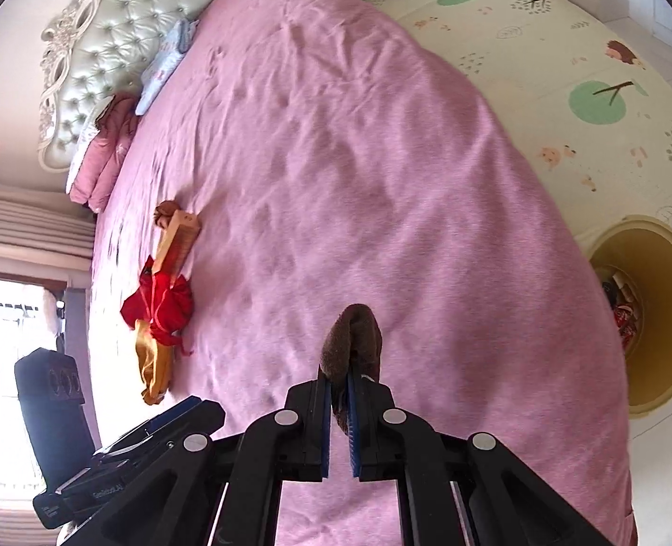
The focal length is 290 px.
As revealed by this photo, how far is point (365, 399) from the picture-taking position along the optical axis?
8.7cm

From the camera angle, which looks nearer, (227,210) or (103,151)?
(227,210)

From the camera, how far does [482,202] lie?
6.70 inches

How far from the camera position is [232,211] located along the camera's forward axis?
0.34 m

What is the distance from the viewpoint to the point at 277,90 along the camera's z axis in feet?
1.08

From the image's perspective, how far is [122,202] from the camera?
90.8cm

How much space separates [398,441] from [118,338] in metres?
0.92

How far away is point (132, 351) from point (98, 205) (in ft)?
4.75

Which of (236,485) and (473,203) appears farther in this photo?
(473,203)

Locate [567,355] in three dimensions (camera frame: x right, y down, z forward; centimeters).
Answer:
(13.4, 4.6, 12.4)

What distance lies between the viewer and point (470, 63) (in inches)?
26.85

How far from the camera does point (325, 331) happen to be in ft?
0.73

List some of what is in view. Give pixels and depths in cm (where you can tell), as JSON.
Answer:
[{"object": "yellow trash bin", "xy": [668, 301]}, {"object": "brown sock", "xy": [354, 341]}, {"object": "pink bedspread", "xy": [361, 159], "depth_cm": 23.6}, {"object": "tufted headboard", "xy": [95, 50]}, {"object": "patterned play mat", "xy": [597, 87]}]

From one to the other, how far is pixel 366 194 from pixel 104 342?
3.832 ft

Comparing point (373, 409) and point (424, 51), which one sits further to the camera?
point (424, 51)

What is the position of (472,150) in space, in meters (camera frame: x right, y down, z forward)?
(0.098, -0.089, 0.180)

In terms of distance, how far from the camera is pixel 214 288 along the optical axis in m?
0.33

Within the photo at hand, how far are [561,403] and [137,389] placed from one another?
0.75 m
